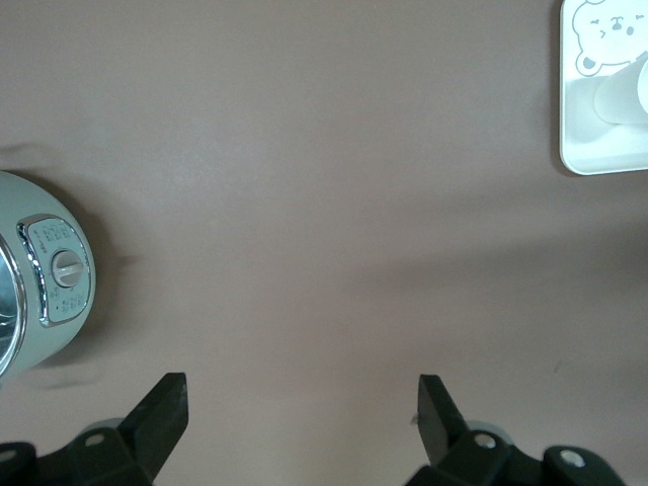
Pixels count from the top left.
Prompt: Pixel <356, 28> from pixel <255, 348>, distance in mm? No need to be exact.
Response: Approximately 422mm.

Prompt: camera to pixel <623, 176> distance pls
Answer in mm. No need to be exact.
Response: Approximately 489mm.

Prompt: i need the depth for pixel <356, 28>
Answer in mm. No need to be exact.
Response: Approximately 462mm.

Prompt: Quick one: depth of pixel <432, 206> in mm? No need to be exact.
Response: Approximately 496mm.

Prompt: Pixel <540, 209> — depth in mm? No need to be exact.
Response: Approximately 496mm.

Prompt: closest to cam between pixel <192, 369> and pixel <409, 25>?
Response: Pixel <409, 25>.

